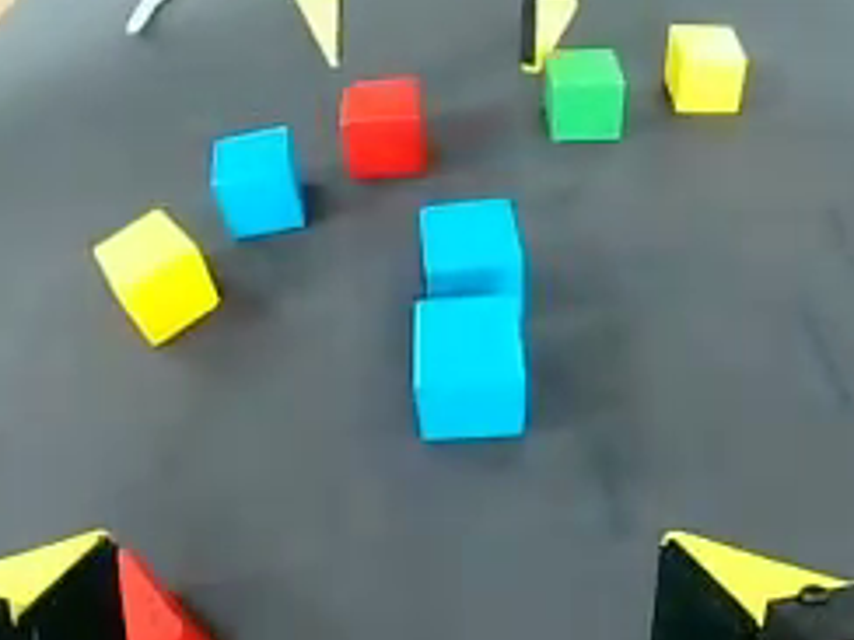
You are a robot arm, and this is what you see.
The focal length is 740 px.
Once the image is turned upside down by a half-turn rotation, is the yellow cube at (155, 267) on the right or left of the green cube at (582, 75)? Right
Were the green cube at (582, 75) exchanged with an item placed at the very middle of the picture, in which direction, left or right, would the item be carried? Right
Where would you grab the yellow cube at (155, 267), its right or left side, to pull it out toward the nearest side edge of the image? Left
